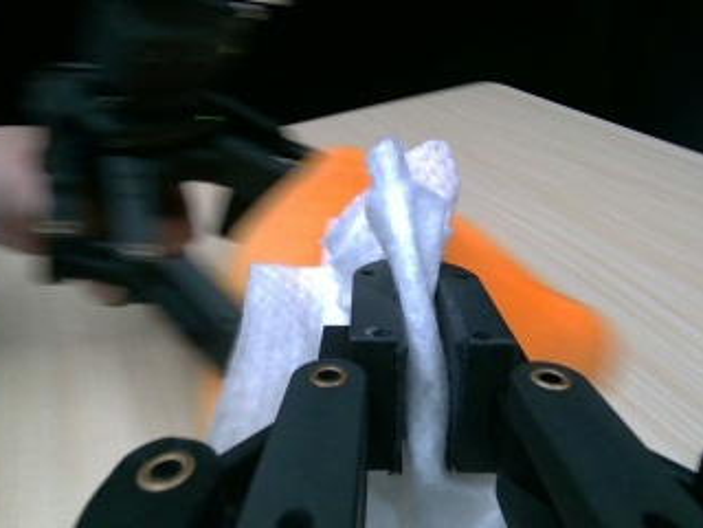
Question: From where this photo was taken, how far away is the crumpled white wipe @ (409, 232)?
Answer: ~4.2 in

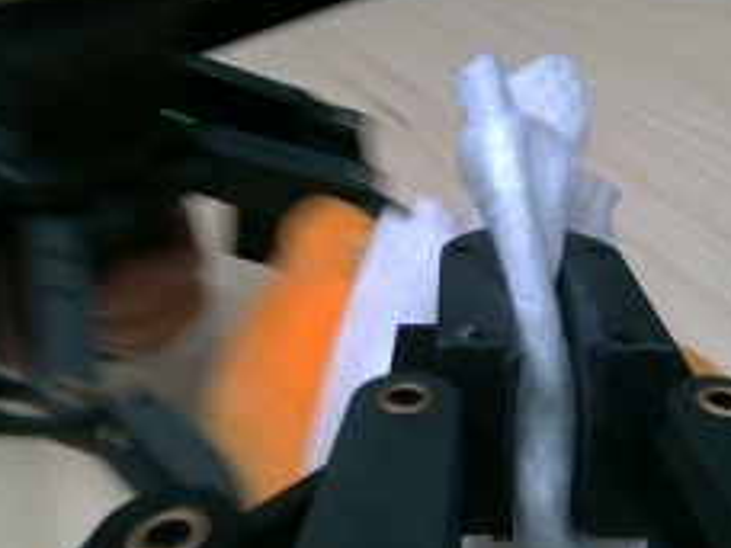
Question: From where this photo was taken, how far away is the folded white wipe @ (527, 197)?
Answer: ~3.8 in

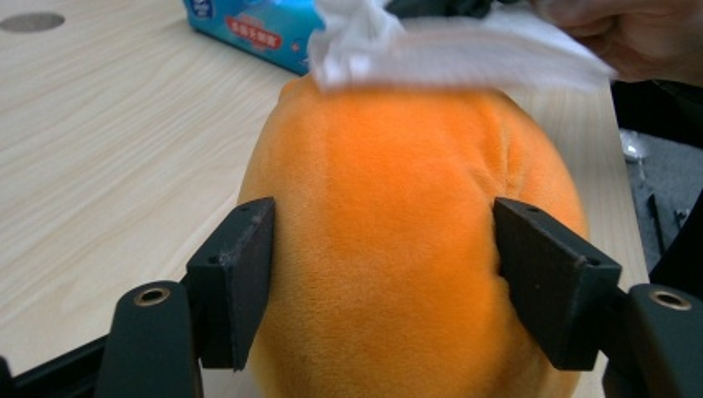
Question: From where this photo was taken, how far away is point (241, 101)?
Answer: ~10.7 in

